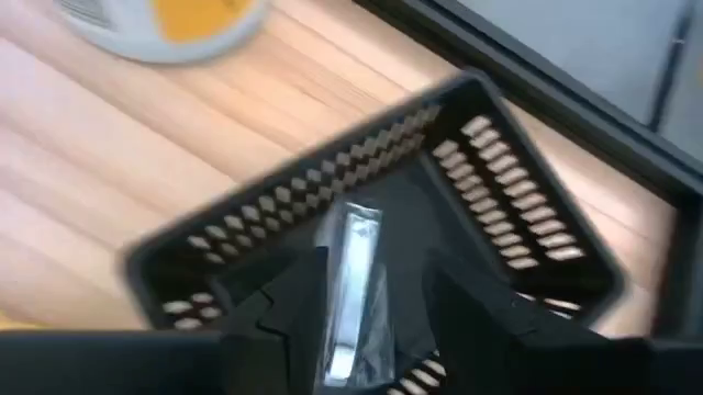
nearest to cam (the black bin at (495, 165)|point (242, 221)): Point (242, 221)
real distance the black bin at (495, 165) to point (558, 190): 29 millimetres
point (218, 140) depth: 178 millimetres
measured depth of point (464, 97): 157 millimetres
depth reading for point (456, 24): 207 millimetres
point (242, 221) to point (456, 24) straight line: 168 millimetres
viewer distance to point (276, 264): 167 millimetres
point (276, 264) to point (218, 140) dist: 68 millimetres
